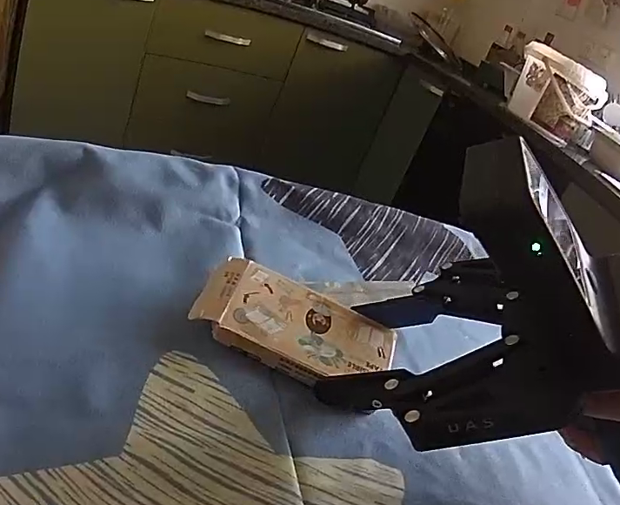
Camera distance of the point at (16,84)?
=> 1.50 meters.
In this picture, how far from the camera is the point at (461,156)?
=> 1.54 meters.
Depth of the point at (81,501) from the viewer?
=> 0.18 meters.
If I'm looking through this camera, how far away is the point at (500,220)?
=> 0.20 meters.
Of the two, the point at (52,215) and the point at (23,98), which one is farther back?
=> The point at (23,98).
I want to know how far the point at (443,88) is from the camera.
=> 1.66 meters.
how far is it the point at (52,215) to the point at (443,88)
=> 1.54 meters.
Distance, the point at (81,501) to the point at (461,156)?
=> 1.51 meters.
